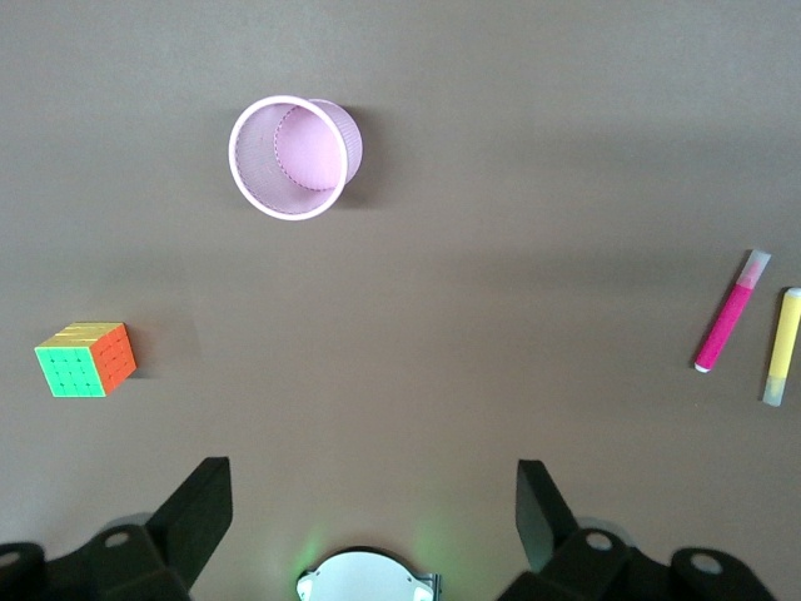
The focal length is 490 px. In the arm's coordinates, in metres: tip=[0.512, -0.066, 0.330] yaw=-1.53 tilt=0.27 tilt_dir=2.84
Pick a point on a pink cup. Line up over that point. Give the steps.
Pink cup: pixel (293, 147)
Going straight down, the gripper lands at: (423, 254)
Offset right in the picture ≈ -0.117 m
Offset up in the picture ≈ 0.105 m
Picture right, in the arm's axes = (cos(yaw), sin(yaw)) = (cos(-1.53), sin(-1.53)) = (0.041, -0.999)
Picture up, in the arm's axes = (-sin(yaw), cos(yaw)) = (0.999, 0.041)
Move = offset right · picture right + offset up · picture up = -0.117 · (0.041, -0.999) + 0.105 · (0.999, 0.041) = (0.100, 0.121) m
Goal = tip + move = (0.512, -0.066) + (0.100, 0.121) = (0.612, 0.055) m
Distance to move = √(0.100² + 0.121²) = 0.157 m
Already lined up (within 0.02 m)? 0.157 ≥ 0.02, so no
